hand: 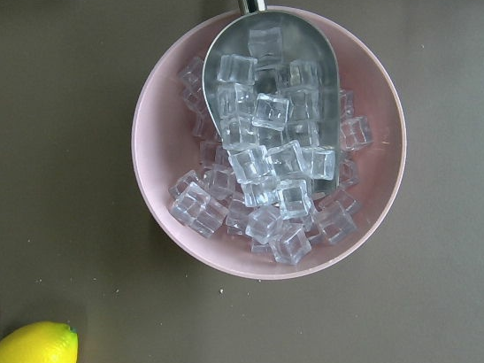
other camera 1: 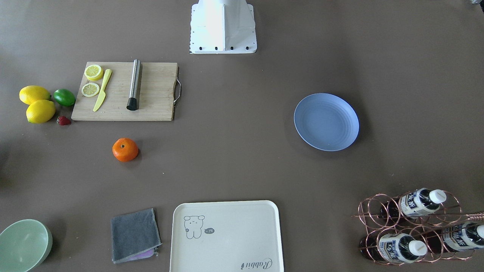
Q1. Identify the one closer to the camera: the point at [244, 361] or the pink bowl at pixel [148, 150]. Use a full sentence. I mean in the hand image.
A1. When the point at [244, 361] and the pink bowl at pixel [148, 150] are compared by distance to the camera, the closer is the pink bowl at pixel [148, 150].

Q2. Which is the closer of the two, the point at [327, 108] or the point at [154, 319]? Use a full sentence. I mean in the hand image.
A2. The point at [327, 108] and the point at [154, 319] differ in depth, and the closer of them is the point at [327, 108].

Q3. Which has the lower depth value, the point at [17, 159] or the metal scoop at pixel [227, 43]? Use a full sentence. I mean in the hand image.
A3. In the depth comparison of the point at [17, 159] and the metal scoop at pixel [227, 43], the closer one is the metal scoop at pixel [227, 43].

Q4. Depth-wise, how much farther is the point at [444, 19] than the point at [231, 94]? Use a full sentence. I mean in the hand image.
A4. The point at [444, 19] is farther from the camera than the point at [231, 94] by 91 millimeters.

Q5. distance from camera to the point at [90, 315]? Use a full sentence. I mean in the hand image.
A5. The distance from the camera to the point at [90, 315] is 386 millimeters.

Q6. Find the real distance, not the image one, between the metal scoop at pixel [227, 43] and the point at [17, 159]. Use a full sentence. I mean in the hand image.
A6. The distance of the metal scoop at pixel [227, 43] from the point at [17, 159] is about 241 millimeters.

